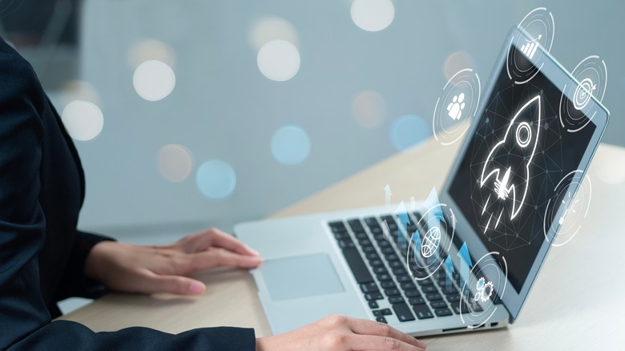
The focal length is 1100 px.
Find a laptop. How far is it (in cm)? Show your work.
Position in the image: (449, 227)
Endpoints: (276, 332), (606, 111)
Span in the image = √((606 − 276)² + (332 − 111)²) = 397 px
Real span ≈ 37.9 cm
Distance = focal length × real span / span in the image = 1100 × 37.9 / 397 = 105.0 cm
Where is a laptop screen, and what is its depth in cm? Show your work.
Position in the image: (516, 166)
Endpoints: (511, 284), (533, 67)
Span in the image = √((533 − 511)² + (284 − 67)²) = 218 px
Real span ≈ 19.9 cm
Distance = focal length × real span / span in the image = 1100 × 19.9 / 218 = 100.4 cm
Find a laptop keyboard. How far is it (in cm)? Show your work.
Position in the image: (392, 272)
Endpoints: (331, 222), (449, 315)
Span in the image = √((449 − 331)² + (315 − 222)²) = 150 px
Real span ≈ 14.8 cm
Distance = focal length × real span / span in the image = 1100 × 14.8 / 150 = 108.5 cm
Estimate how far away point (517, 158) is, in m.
1.005
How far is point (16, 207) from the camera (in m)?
0.925
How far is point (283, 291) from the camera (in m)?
1.090
